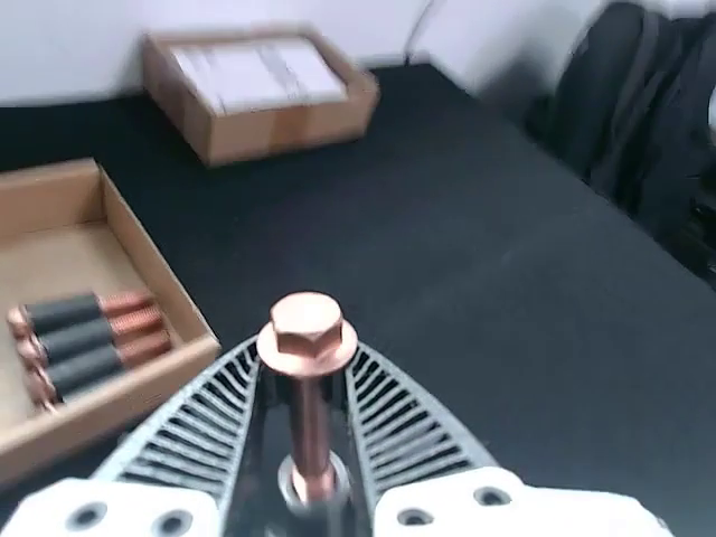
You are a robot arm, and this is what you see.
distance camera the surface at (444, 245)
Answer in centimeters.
42.9
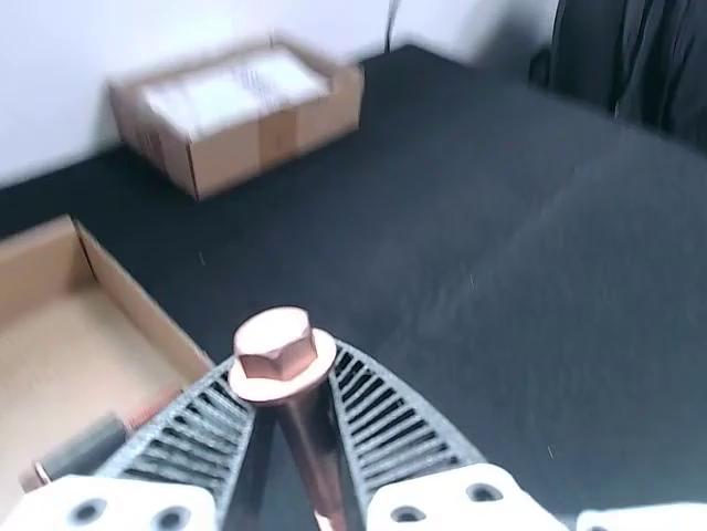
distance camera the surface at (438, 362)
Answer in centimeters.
27.9
